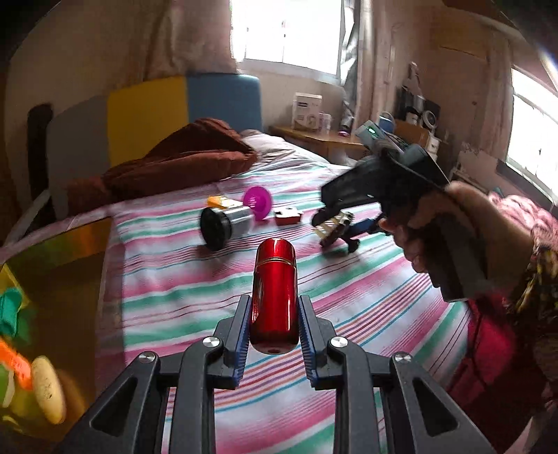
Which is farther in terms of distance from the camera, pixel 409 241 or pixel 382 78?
pixel 382 78

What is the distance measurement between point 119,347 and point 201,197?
32.6 centimetres

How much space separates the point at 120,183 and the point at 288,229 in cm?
38.4

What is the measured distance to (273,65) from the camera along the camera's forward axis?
1064 millimetres

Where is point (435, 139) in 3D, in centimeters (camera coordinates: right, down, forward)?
(166.5, -107.6, 156.0)

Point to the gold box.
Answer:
[59, 272]

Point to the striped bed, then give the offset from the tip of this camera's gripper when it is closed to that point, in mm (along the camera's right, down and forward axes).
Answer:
(366, 300), offset (107, 31, 97)

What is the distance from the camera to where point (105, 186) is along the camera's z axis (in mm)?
370

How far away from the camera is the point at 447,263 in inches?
4.99

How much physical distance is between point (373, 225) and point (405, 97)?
98.75 inches

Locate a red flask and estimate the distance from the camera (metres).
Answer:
(274, 297), 0.106 metres

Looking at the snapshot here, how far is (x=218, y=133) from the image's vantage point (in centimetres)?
51.0

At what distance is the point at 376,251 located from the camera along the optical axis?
0.307m

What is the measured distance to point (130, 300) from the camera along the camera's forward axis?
19.4 centimetres

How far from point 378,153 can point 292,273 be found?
0.465 ft

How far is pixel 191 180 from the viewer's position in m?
0.431

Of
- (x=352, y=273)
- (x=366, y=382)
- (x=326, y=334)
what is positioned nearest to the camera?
(x=366, y=382)

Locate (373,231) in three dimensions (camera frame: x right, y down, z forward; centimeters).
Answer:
(13.4, -1.8, 27.0)

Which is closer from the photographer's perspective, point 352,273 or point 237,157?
point 352,273

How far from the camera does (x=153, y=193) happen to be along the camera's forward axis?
1.329 ft
